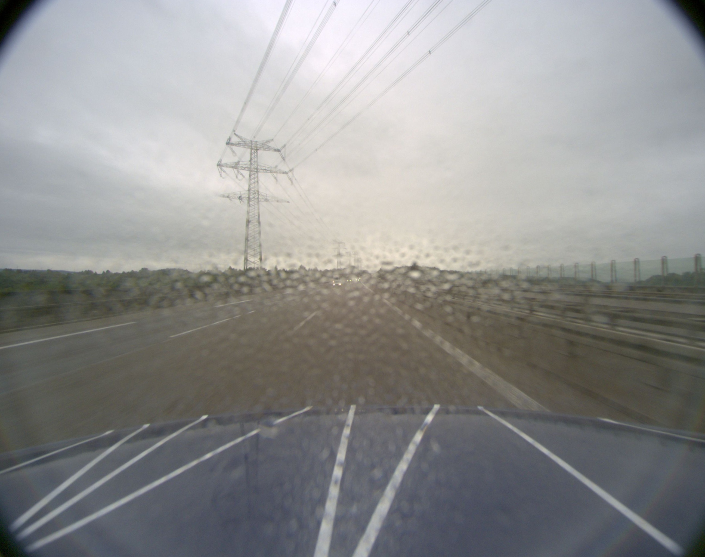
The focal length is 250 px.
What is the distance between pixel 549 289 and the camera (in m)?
30.8

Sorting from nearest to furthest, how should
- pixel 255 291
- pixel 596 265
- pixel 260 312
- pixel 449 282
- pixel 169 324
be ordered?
pixel 169 324
pixel 260 312
pixel 596 265
pixel 255 291
pixel 449 282

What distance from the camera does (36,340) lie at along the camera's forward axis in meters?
8.13

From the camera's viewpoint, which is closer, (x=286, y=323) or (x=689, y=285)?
(x=286, y=323)

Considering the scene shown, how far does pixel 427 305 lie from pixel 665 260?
75.1 feet

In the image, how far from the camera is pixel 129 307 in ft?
54.4

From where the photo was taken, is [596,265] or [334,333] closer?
[334,333]

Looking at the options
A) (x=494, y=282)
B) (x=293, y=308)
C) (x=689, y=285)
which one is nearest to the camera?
(x=293, y=308)

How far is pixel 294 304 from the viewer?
17.4 m

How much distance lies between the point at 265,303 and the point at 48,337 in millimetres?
11216

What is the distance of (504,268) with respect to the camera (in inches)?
1668

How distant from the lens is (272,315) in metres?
12.3

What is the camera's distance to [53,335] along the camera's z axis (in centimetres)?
898

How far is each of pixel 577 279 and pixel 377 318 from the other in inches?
1213

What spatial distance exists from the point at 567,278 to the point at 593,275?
3102 mm

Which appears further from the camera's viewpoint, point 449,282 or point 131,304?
point 449,282

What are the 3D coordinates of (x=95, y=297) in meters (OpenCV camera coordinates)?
(-15.20, 0.94, 14.57)

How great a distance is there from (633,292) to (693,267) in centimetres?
379

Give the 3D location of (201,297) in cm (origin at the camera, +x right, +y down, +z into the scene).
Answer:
(-1513, 157, 2460)

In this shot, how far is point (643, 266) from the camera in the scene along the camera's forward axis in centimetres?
2200

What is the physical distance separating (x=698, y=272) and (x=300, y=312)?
1149 inches

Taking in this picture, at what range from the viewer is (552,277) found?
32.6m

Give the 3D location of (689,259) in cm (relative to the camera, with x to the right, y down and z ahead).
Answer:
(2551, -162, 1884)
